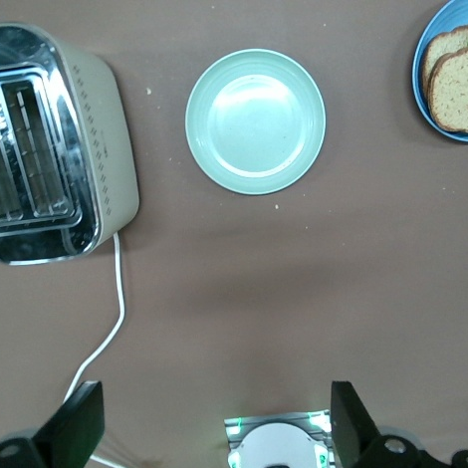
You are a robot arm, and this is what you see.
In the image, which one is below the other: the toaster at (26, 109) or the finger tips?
The finger tips.
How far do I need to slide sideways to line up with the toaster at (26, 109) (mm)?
Left 223 millimetres.
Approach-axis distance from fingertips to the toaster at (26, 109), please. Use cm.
26.4 centimetres.
